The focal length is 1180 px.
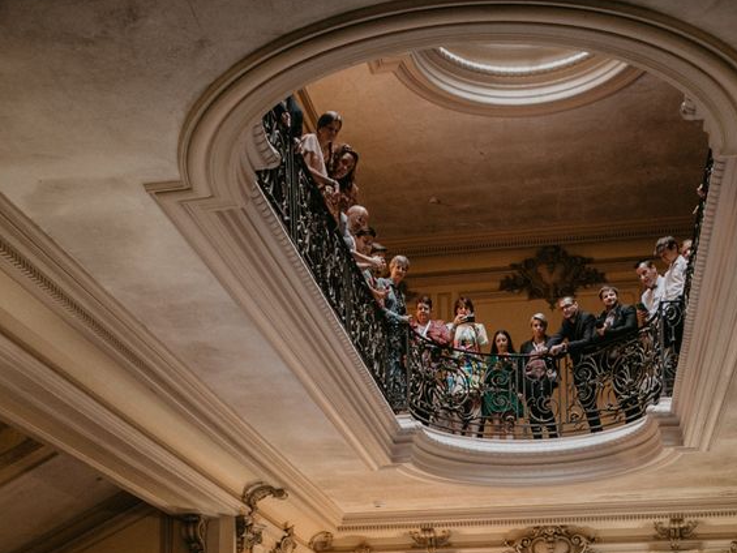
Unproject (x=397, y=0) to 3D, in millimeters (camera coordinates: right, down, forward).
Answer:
(120, -1152, 4941)

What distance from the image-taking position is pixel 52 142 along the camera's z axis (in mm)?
5817

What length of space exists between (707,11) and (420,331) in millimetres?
7717

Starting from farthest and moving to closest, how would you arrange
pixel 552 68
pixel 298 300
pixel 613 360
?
1. pixel 552 68
2. pixel 613 360
3. pixel 298 300

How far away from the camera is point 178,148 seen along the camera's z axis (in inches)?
233

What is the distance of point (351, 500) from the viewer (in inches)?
522

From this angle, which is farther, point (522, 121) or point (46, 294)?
point (522, 121)

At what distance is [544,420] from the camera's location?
39.9ft

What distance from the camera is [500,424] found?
12.1 m

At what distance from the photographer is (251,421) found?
1023cm

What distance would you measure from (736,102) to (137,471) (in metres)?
5.94

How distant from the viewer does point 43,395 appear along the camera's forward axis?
7793 millimetres

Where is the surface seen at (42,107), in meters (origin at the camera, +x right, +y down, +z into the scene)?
(-1.51, -0.78, 5.51)

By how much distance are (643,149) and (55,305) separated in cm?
986

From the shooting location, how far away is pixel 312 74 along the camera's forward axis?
18.0 ft

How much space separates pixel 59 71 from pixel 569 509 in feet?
32.6

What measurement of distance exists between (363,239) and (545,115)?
4778mm

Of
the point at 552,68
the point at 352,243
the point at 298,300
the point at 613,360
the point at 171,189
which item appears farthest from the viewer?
the point at 552,68

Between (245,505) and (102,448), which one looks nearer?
(102,448)

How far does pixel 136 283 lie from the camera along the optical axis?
7.43 meters

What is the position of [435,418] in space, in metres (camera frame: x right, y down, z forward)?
(0.68, 1.44, 12.01)

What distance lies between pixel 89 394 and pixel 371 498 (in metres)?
5.64

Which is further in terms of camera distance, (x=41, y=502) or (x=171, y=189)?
(x=41, y=502)
